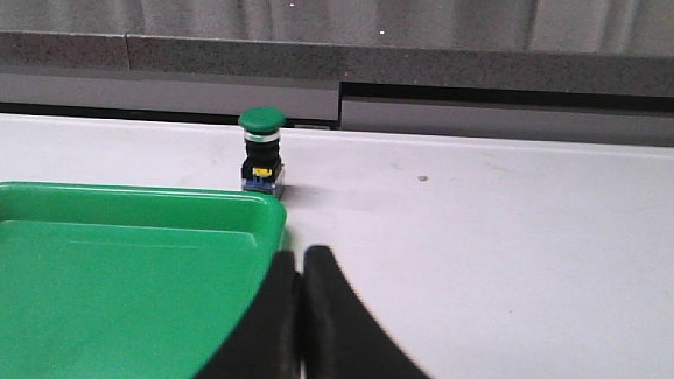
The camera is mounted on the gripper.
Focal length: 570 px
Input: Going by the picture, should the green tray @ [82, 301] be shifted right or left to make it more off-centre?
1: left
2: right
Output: 1
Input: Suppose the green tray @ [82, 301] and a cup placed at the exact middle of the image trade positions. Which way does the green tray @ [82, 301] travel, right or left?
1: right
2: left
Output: 1
